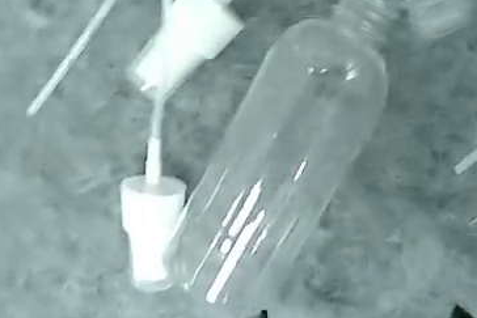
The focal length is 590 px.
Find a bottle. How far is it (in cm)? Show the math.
Position in the image: (274, 143)
Edge pixels: (237, 113), (346, 172)
Span in pixels = sqrt((346 - 237)**2 + (172 - 113)**2) = 124 px
Real span ~ 4.0 cm
Distance = focal length * real span / span in pixels = 590 * 4.0 / 124 = 19.0 cm
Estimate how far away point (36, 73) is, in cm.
19.7
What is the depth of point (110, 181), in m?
0.20
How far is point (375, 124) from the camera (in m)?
0.19
